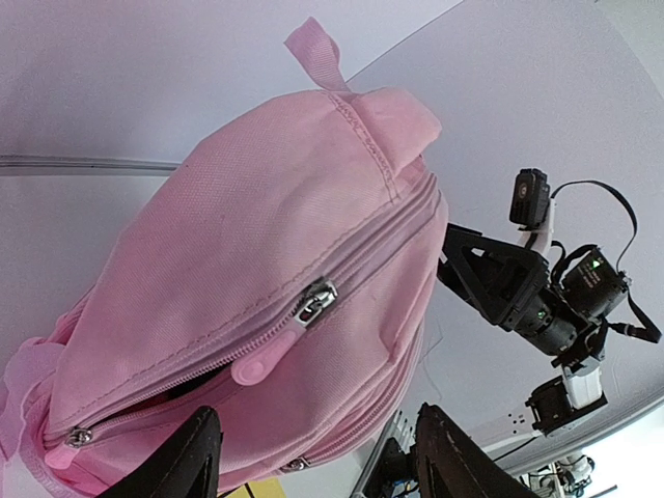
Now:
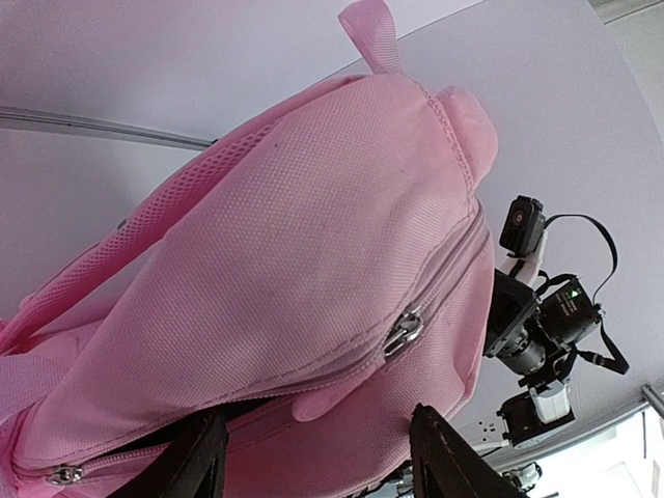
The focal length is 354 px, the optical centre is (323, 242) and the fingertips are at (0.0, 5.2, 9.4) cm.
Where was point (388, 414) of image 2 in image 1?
[312, 376]
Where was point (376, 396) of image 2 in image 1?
[299, 360]
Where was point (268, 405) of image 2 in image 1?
[222, 373]
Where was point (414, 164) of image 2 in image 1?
[310, 162]
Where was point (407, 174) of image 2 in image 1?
[301, 171]
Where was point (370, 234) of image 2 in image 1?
[264, 220]
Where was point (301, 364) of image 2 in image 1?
[219, 324]
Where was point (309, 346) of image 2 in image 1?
[222, 308]
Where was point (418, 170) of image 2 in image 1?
[314, 166]
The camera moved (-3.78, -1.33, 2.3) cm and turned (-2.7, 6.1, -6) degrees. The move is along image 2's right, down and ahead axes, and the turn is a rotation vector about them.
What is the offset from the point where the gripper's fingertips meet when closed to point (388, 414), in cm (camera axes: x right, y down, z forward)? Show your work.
Match in image 1: (312, 376)
Lens distortion: large, but it mostly cancels out here
Corrected for the turn = (312, 376) rotated by (2.7, -6.1, 6) degrees = (261, 355)
Disparity in x = 261 - 388 = -127 px
Pixels from centre = 261 - 323 = -62 px
Depth = (focal length * move right - pixels from centre * move ahead) / disparity = (354 * (-3.78) - (-62) * 2.3) / (-127) = (-1338.12 - (-142.6)) / (-127) = -1195.52 / (-127) = 9.4 cm
Right of the camera ~ 1.9 cm
Down from the camera ~ 5.1 cm
Offset = (right, down, depth) - fingertips = (1.9, 5.1, 9.4) - (0.0, 5.2, 9.4) = (1.9, -0.1, 0.0) cm
Is that point where the fingertips would close? yes
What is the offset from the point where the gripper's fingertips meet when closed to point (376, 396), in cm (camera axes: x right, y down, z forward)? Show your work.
Match in image 1: (299, 360)
Lens distortion: small
Corrected for the turn = (299, 360) rotated by (2.7, -6.1, 6) degrees = (250, 338)
Disparity in x = 250 - 376 = -126 px
Pixels from centre = 250 - 323 = -73 px
Depth = (focal length * move right - pixels from centre * move ahead) / disparity = (354 * (-3.78) - (-73) * 2.3) / (-126) = (-1338.12 - (-167.9)) / (-126) = -1170.22 / (-126) = 9.3 cm
Right of the camera ~ 1.5 cm
Down from the camera ~ 4.4 cm
Offset = (right, down, depth) - fingertips = (1.5, 4.4, 9.3) - (0.0, 5.2, 9.4) = (1.5, -0.8, -0.1) cm
Is that point where the fingertips would close? yes
